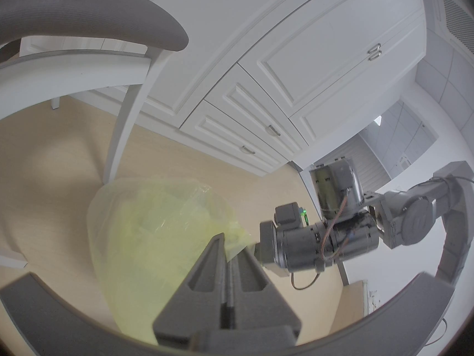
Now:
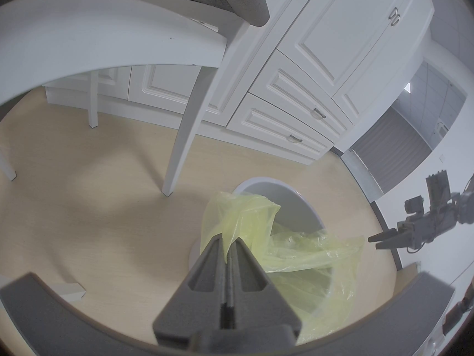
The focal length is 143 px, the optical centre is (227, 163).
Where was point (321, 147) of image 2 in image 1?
[274, 162]
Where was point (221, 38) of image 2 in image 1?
[145, 60]
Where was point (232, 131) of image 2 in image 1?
[185, 133]
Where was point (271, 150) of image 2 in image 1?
[224, 157]
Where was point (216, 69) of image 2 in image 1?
[141, 85]
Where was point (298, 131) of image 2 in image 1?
[251, 143]
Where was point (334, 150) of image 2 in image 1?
[294, 165]
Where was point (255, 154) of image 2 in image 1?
[206, 159]
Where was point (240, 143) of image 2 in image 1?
[193, 146]
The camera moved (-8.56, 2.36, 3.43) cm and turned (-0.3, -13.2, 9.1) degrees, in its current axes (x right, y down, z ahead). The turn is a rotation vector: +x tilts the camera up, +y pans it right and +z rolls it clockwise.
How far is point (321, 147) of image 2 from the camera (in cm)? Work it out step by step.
In image 1: (274, 162)
Lens distortion: too large to triangulate
Depth ≈ 86.0 cm
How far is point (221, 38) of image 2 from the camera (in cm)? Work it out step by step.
In image 1: (145, 60)
Lens distortion: too large to triangulate
Depth ≈ 13.0 cm
